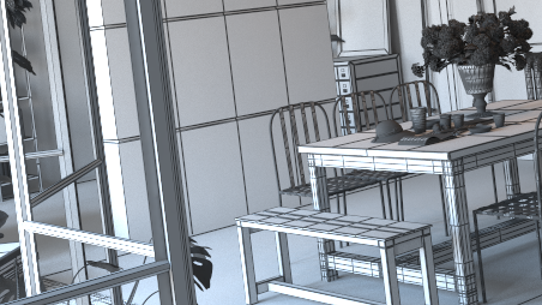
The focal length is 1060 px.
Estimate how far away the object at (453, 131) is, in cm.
596.5
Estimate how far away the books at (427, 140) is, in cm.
566.4
